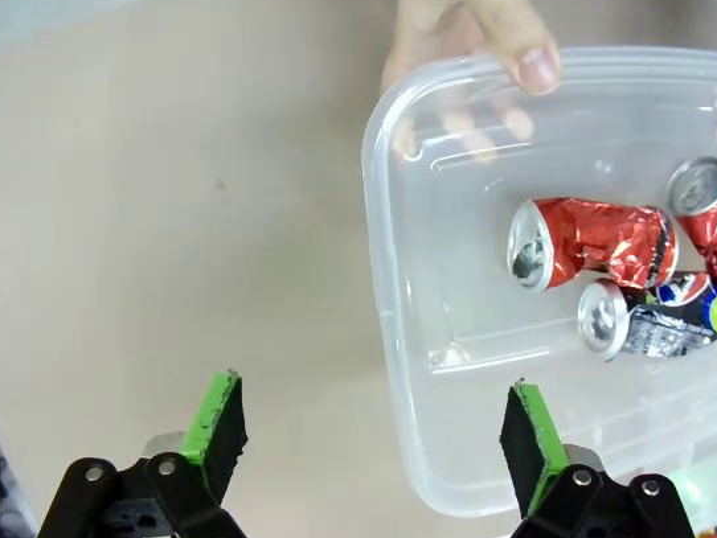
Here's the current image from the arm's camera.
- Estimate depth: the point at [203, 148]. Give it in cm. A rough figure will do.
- Looks like 36 cm.
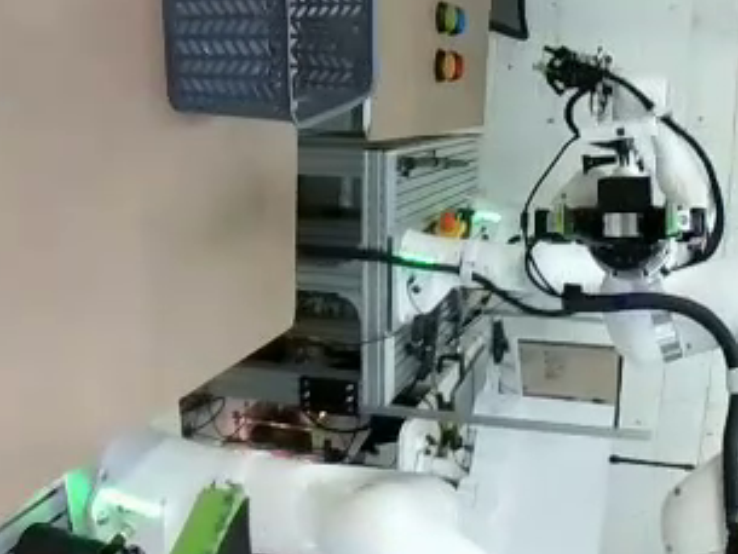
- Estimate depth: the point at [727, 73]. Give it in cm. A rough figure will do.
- Looks like 259 cm.
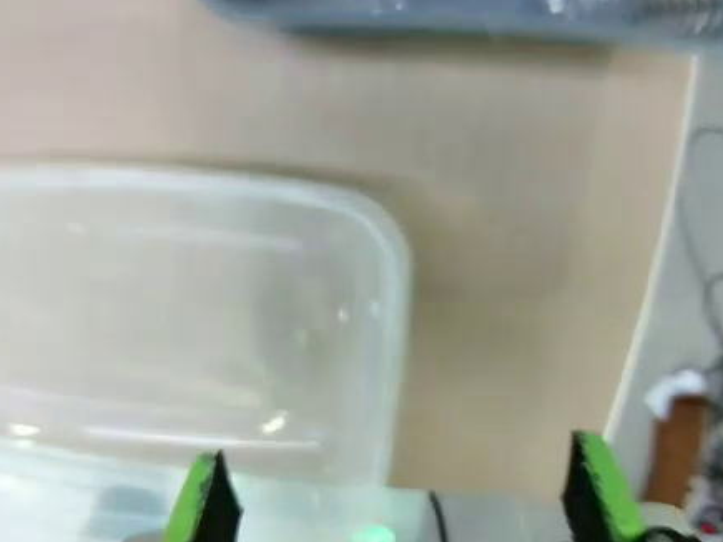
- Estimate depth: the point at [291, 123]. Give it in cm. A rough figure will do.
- Looks like 33 cm.
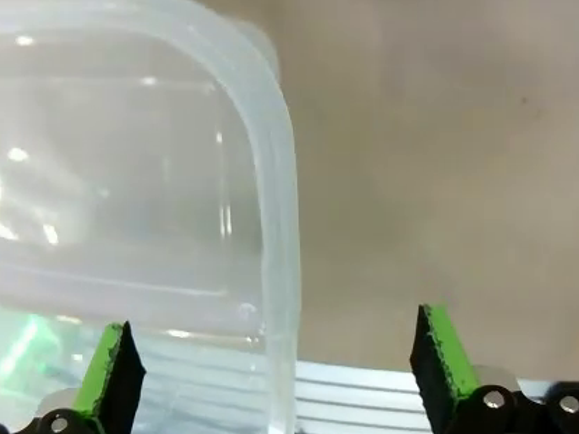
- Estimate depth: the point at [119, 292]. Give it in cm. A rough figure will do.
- Looks like 27 cm.
